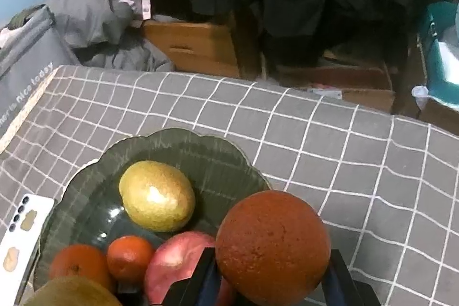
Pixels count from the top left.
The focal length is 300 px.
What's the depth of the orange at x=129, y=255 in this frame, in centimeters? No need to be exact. Around 23 cm
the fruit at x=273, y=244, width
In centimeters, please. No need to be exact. Around 4 cm
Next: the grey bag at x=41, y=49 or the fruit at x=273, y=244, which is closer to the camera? The fruit
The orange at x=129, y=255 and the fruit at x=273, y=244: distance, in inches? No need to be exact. Around 7 in
